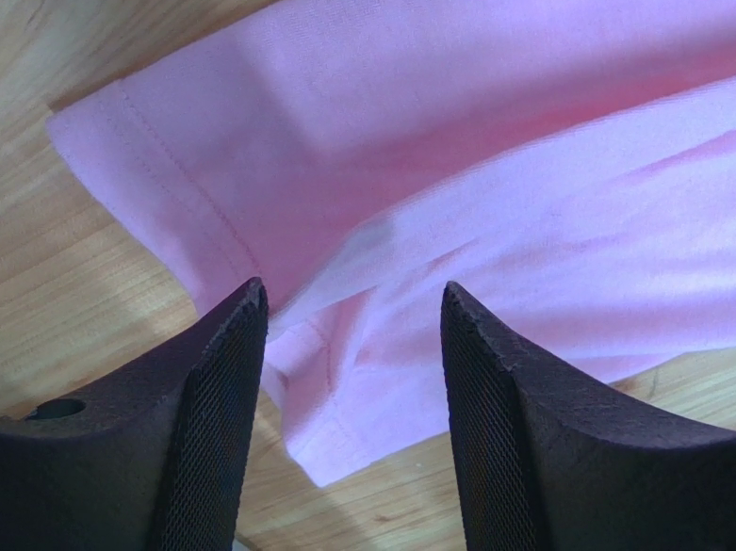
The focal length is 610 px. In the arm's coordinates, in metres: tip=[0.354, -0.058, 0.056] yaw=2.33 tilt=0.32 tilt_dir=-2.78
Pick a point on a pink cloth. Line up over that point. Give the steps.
Pink cloth: at (596, 114)
Going straight down, the gripper lands at: (337, 211)
Offset right in the picture ≈ 0.074 m
Offset up in the picture ≈ 0.027 m
Picture right, in the arm's axes = (cos(yaw), sin(yaw)) = (cos(2.33), sin(2.33)) = (-0.688, 0.725)
Picture up, in the arm's axes = (-sin(yaw), cos(yaw)) = (-0.725, -0.688)
Move = offset right × picture right + offset up × picture up = 0.074 × (-0.688, 0.725) + 0.027 × (-0.725, -0.688) = (-0.070, 0.035) m
Target = tip + move = (0.354, -0.058) + (-0.070, 0.035) = (0.284, -0.023) m
Length of the move = √((-0.070)² + 0.035²) = 0.078 m
Lined up before the move (within 0.02 m)? 0.078 ≥ 0.02, so no
